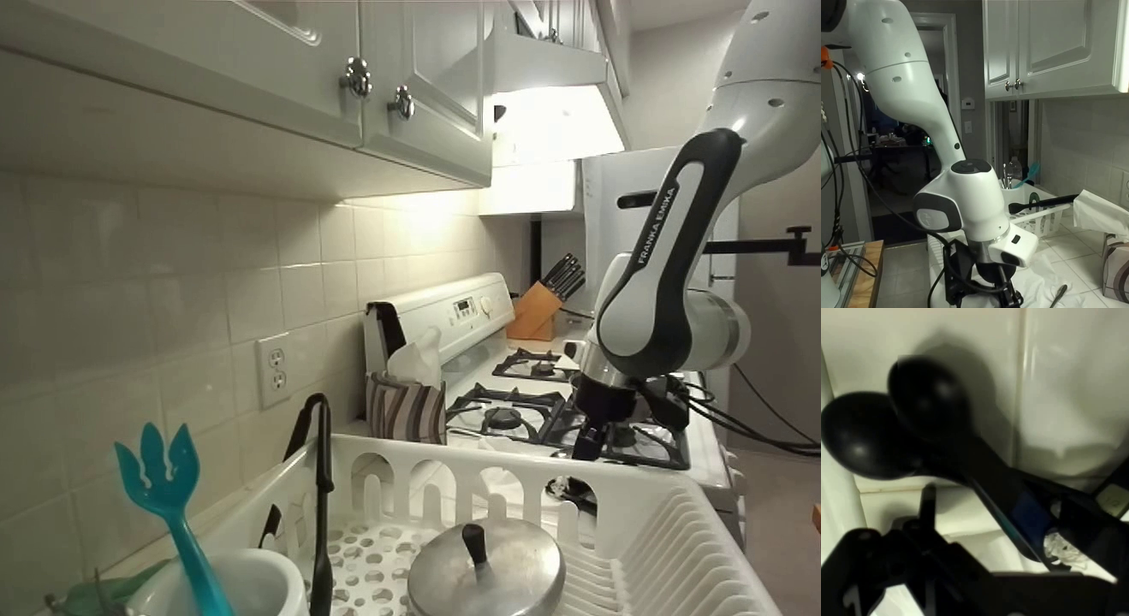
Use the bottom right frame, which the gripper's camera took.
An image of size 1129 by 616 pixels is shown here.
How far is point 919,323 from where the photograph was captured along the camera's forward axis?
12.1cm

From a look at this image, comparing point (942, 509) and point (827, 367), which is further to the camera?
point (942, 509)

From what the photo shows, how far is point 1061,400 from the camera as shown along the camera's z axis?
0.145 m

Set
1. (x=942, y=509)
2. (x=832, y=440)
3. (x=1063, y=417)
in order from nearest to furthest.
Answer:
(x=832, y=440), (x=1063, y=417), (x=942, y=509)

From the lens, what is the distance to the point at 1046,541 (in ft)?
0.450

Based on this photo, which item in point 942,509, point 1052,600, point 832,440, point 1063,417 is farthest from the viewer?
point 942,509

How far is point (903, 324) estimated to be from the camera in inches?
4.77

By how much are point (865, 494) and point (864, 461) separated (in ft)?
0.160

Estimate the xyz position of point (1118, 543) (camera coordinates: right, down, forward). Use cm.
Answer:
(4.6, 2.6, 10.6)

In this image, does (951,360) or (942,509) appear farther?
(942,509)

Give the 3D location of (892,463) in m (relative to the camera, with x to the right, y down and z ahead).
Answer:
(-0.033, 0.000, 0.122)

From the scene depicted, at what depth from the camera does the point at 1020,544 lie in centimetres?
13.7

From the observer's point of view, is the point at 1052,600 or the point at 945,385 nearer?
the point at 1052,600

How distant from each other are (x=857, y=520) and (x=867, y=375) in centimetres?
8.4

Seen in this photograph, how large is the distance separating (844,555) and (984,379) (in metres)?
0.089

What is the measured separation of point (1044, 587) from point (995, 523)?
0.087 m

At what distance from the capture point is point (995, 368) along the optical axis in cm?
13.4

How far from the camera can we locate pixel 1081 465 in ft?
0.539

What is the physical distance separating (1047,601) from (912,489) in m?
0.094

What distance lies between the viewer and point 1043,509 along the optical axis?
0.451 feet

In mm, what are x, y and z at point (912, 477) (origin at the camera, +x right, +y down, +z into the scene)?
(-32, 8, 159)

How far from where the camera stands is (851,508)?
16.6 centimetres

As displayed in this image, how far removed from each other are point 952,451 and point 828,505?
84 mm
